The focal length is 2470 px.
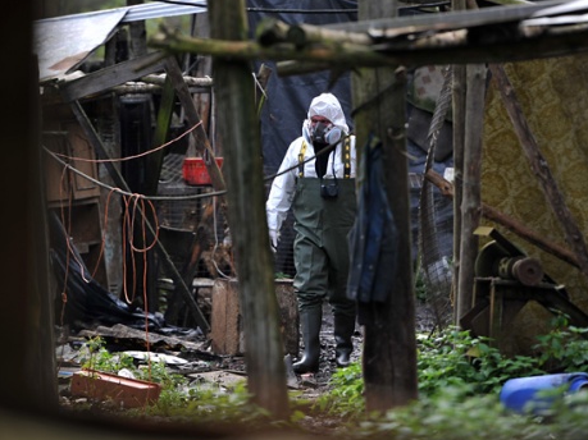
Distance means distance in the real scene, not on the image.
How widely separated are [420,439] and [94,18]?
13.0 meters

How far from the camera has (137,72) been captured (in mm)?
20395

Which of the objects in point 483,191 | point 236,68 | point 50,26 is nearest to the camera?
point 236,68

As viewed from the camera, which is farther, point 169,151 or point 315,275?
point 169,151

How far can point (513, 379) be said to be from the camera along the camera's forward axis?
15240 mm

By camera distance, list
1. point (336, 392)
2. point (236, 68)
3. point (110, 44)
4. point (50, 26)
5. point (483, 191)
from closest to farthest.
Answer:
point (236, 68) < point (336, 392) < point (483, 191) < point (50, 26) < point (110, 44)

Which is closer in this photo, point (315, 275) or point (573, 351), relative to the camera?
point (573, 351)

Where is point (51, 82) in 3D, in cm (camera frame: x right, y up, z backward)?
(-205, 117, -2094)

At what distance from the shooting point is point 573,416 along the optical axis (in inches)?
422

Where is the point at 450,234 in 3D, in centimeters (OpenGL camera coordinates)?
(176, -17, -2776)

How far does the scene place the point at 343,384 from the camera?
1599cm

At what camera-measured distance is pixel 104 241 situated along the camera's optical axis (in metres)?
25.7

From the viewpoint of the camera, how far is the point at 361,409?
45.0 feet

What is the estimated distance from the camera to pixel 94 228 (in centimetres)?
2756

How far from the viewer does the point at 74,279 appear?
77.3 feet

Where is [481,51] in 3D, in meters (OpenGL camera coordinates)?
(0.83, 0.74, -10.89)

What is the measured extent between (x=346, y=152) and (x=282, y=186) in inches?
42.9

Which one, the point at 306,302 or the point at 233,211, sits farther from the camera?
the point at 306,302

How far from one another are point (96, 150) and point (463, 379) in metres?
8.30

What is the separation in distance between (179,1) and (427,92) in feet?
17.8

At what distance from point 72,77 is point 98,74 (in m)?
1.67

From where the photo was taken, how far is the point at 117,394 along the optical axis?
16.4m

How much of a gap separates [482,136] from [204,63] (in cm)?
1424
